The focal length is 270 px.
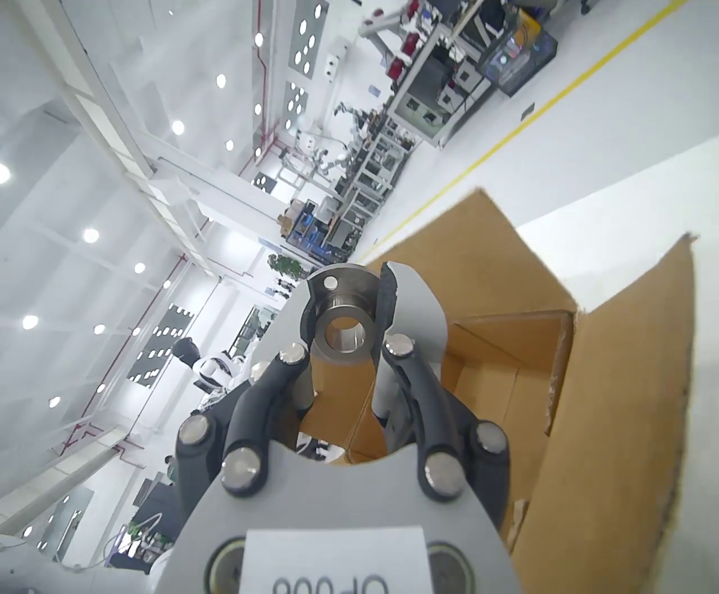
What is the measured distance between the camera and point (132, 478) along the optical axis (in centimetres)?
578.6

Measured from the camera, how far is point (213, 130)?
5.612 metres

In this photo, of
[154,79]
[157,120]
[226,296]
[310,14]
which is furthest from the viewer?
[226,296]

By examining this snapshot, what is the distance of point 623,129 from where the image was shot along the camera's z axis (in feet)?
3.577

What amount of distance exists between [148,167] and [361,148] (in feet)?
12.417

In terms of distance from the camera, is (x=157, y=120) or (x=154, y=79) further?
(x=157, y=120)

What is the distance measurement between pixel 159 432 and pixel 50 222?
17.433ft

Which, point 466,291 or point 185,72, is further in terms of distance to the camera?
point 185,72

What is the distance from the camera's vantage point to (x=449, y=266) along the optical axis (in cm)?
26.5

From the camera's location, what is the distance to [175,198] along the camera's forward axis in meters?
4.961

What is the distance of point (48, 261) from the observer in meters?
3.790

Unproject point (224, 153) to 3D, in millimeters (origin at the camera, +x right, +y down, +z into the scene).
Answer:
(-2884, -3059, 6204)

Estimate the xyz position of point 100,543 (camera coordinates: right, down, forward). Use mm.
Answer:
(-5093, 5349, 4847)

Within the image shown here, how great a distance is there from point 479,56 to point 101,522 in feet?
32.813

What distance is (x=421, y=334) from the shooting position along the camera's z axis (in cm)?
9.6

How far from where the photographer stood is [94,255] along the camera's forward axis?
4.584 meters

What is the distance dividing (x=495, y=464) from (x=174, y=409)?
8.369m

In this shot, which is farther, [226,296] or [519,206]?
[226,296]

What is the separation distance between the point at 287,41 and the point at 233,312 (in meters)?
6.419

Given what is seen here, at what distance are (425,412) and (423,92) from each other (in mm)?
4139

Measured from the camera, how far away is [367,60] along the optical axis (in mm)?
5001

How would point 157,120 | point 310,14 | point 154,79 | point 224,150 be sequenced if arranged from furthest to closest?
point 224,150 → point 310,14 → point 157,120 → point 154,79

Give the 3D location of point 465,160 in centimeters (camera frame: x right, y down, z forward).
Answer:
(120.2, -128.0, 269.2)
